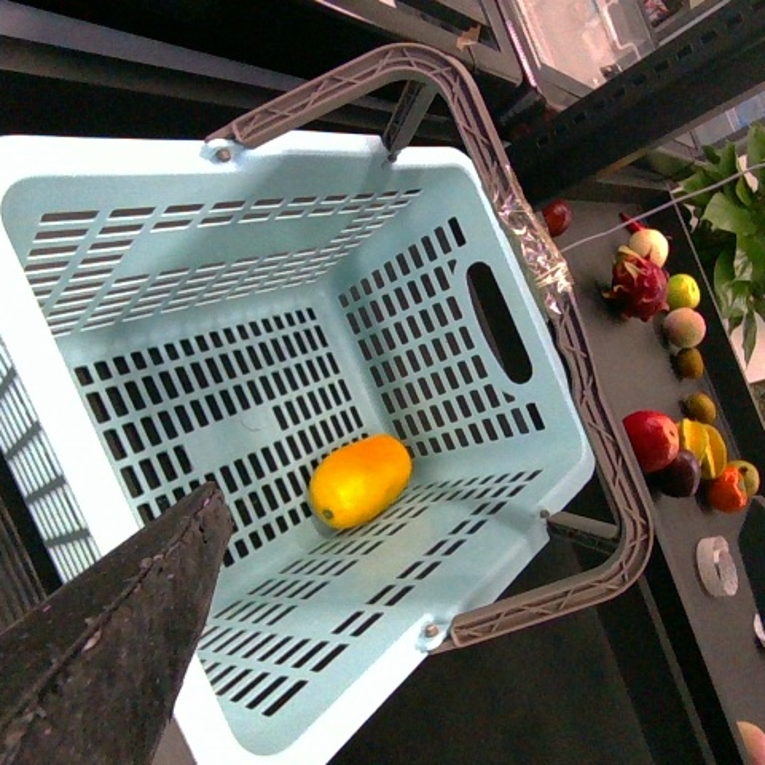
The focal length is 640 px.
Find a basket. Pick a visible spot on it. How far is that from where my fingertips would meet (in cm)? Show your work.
Where the fingertips would meet: pixel (485, 506), depth ~ 10.2 cm
Basket: pixel (217, 311), depth ~ 51.7 cm
Forward = object depth - fingertip depth = 51.7 - 10.2 = 41.5 cm
Right of the fingertips ~ -17.6 cm
Down from the fingertips ~ -8.3 cm
Straight-line distance = sqrt(forward**2 + right**2 + down**2) = sqrt(41.5**2 + (-17.6)**2 + (-8.3)**2) = 45.8 cm
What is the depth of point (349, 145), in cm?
38.0
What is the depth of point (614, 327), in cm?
114.7
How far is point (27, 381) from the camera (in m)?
0.227
